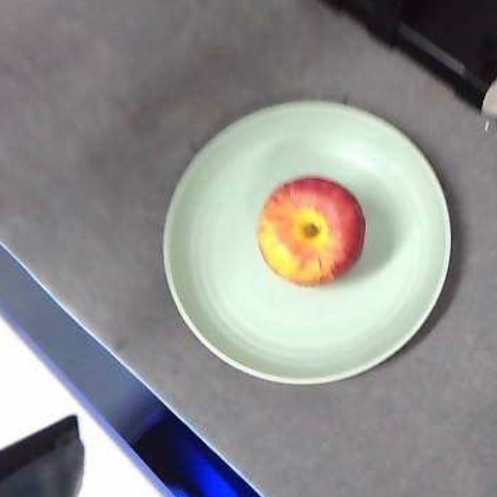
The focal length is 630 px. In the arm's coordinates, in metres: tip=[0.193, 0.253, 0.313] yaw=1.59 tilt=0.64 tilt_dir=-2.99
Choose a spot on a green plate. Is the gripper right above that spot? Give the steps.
Green plate: pixel (289, 334)
Spot straight below the gripper: (346, 468)
Offset right in the image ≈ -0.039 m
Offset up in the image ≈ 0.090 m
Image right, in the arm's axes = (cos(yaw), sin(yaw)) = (cos(1.59), sin(1.59)) = (-0.019, 1.000)
Image up, in the arm's axes = (-sin(yaw), cos(yaw)) = (-1.000, -0.019)
Move = offset right * image right + offset up * image up = -0.039 * (-0.019, 1.000) + 0.090 * (-1.000, -0.019) = (-0.089, -0.041) m
Goal = tip + move = (0.193, 0.253) + (-0.089, -0.041) = (0.104, 0.212) m
Length of the move = sqrt((-0.089)^2 + (-0.041)^2) = 0.098 m
Lined up (within 0.02 m)? 0.098 >= 0.02, so no
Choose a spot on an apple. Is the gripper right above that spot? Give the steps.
Apple: pixel (312, 231)
Spot straight below the gripper: (346, 468)
Offset right in the image ≈ -0.019 m
Offset up in the image ≈ 0.141 m
Image right, in the arm's axes = (cos(yaw), sin(yaw)) = (cos(1.59), sin(1.59)) = (-0.019, 1.000)
Image up, in the arm's axes = (-sin(yaw), cos(yaw)) = (-1.000, -0.019)
Move = offset right * image right + offset up * image up = -0.019 * (-0.019, 1.000) + 0.141 * (-1.000, -0.019) = (-0.141, -0.022) m
Goal = tip + move = (0.193, 0.253) + (-0.141, -0.022) = (0.052, 0.231) m
Length of the move = sqrt((-0.141)^2 + (-0.022)^2) = 0.143 m
Lined up (within 0.02 m)? 0.143 >= 0.02, so no
